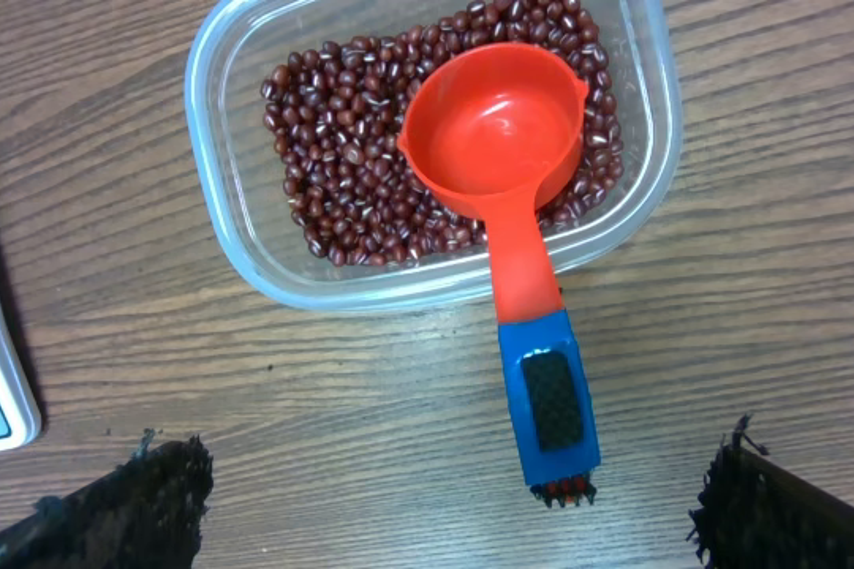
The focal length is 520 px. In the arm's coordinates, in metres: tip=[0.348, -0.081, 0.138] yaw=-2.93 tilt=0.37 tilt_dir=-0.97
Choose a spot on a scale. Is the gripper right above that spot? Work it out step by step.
Scale: at (0, 418)
Going straight down, the gripper lands at: (490, 386)
Offset right in the image ≈ -0.270 m
Offset up in the image ≈ -0.054 m
Image right, in the arm's axes = (cos(yaw), sin(yaw)) = (cos(-2.93), sin(-2.93)) = (-0.978, -0.210)
Image up, in the arm's axes = (-sin(yaw), cos(yaw)) = (0.210, -0.978)
Move = offset right × image right + offset up × image up = -0.270 × (-0.978, -0.210) + (-0.054) × (0.210, -0.978) = (0.253, 0.110) m
New position = tip + move = (0.348, -0.081) + (0.253, 0.110) = (0.601, 0.029) m
Length of the move = √(0.253² + 0.110²) = 0.276 m
Lined up (within 0.02 m)? 0.276 ≥ 0.02, so no
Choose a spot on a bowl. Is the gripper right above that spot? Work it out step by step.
Bowl: at (253, 30)
Going straight down, the gripper lands at: (490, 386)
Offset right in the image ≈ -0.087 m
Offset up in the image ≈ 0.115 m
Image right, in the arm's axes = (cos(yaw), sin(yaw)) = (cos(-2.93), sin(-2.93)) = (-0.978, -0.210)
Image up, in the arm's axes = (-sin(yaw), cos(yaw)) = (0.210, -0.978)
Move = offset right × image right + offset up × image up = -0.087 × (-0.978, -0.210) + 0.115 × (0.210, -0.978) = (0.109, -0.094) m
New position = tip + move = (0.348, -0.081) + (0.109, -0.094) = (0.457, -0.175) m
Length of the move = √(0.109² + (-0.094)²) = 0.144 m
Lined up (within 0.02 m)? 0.144 ≥ 0.02, so no
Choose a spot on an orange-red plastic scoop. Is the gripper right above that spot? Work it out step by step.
Orange-red plastic scoop: at (489, 143)
Going straight down, the gripper lands at: (490, 386)
Offset right in the image ≈ -0.007 m
Offset up in the image ≈ 0.080 m
Image right, in the arm's axes = (cos(yaw), sin(yaw)) = (cos(-2.93), sin(-2.93)) = (-0.978, -0.210)
Image up, in the arm's axes = (-sin(yaw), cos(yaw)) = (0.210, -0.978)
Move = offset right × image right + offset up × image up = -0.007 × (-0.978, -0.210) + 0.080 × (0.210, -0.978) = (0.024, -0.077) m
New position = tip + move = (0.348, -0.081) + (0.024, -0.077) = (0.372, -0.158) m
Length of the move = √(0.024² + (-0.077)²) = 0.081 m
Lined up (within 0.02 m)? 0.081 ≥ 0.02, so no
